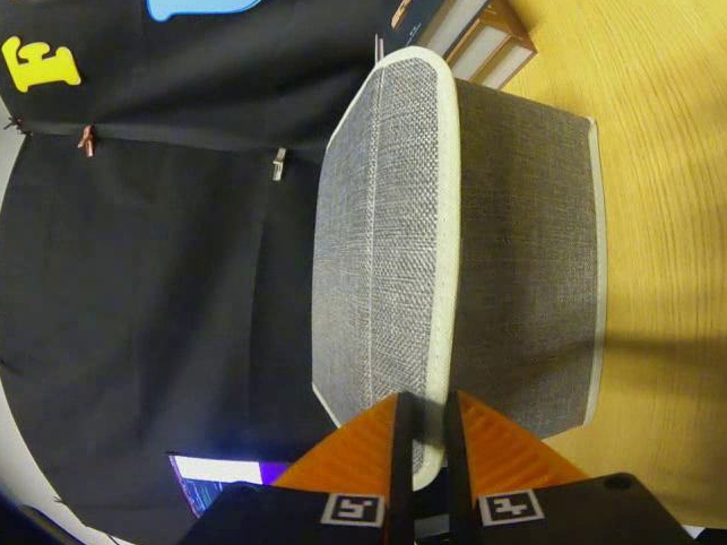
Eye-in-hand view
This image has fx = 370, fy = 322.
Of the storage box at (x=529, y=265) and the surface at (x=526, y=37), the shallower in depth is the storage box at (x=529, y=265).
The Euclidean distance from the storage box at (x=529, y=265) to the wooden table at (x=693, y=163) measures 14.3 centimetres.
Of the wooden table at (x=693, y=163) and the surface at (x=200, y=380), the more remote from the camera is the surface at (x=200, y=380).
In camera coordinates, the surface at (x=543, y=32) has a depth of 28.5 centimetres.
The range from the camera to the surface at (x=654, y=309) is 20.1 centimetres.
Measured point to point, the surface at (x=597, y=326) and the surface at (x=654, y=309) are 4.5 centimetres apart.
